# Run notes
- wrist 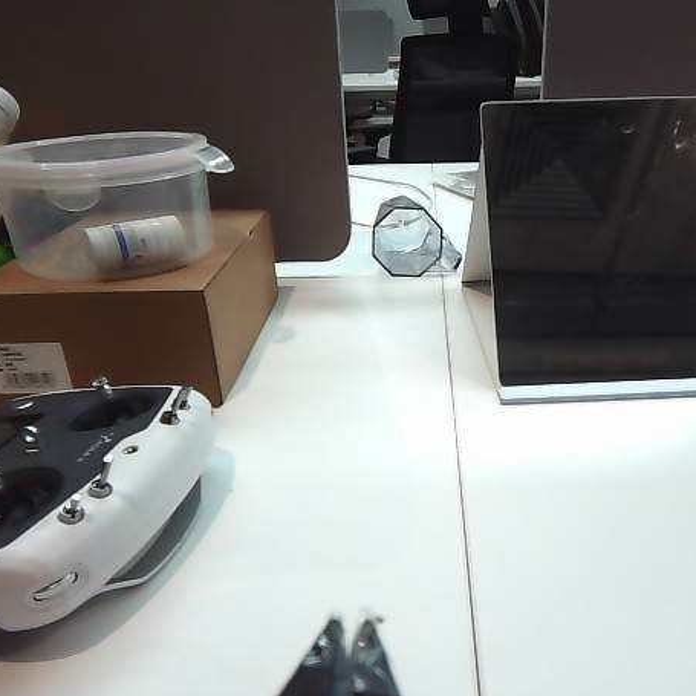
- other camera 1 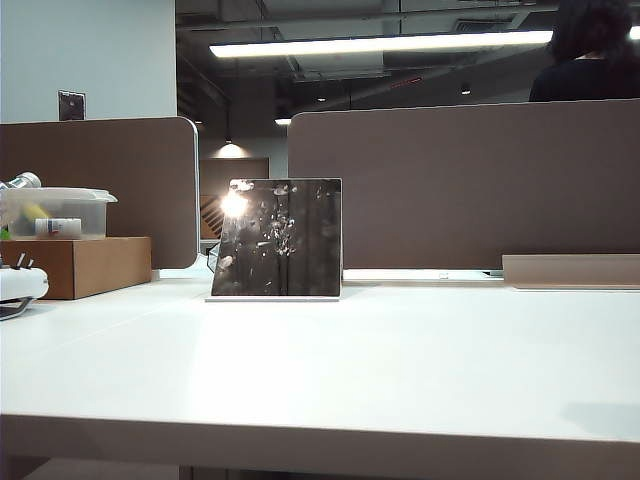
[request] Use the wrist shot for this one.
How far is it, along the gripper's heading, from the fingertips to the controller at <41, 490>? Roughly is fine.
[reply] 8 inches
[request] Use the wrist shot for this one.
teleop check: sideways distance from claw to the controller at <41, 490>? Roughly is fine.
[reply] left: 7 inches
